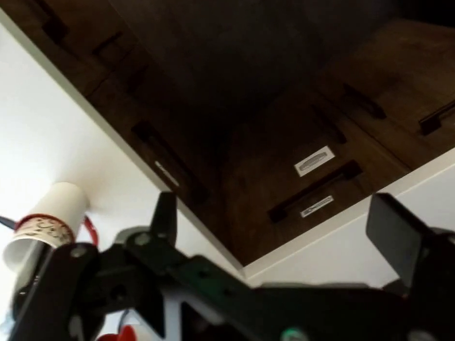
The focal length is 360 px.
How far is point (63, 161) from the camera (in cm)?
59.1
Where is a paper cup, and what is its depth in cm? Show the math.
Pixel: (51, 226)
Edge pixels: (10, 269), (83, 191)
Size in the image = √((83 − 10)² + (269 − 191)²) = 107 px
True size ≈ 16.3 cm
Distance = focal length × true size / size in the image = 360 × 16.3 / 107 = 54.8 cm
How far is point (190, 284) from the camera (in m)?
0.088
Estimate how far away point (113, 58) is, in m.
0.855
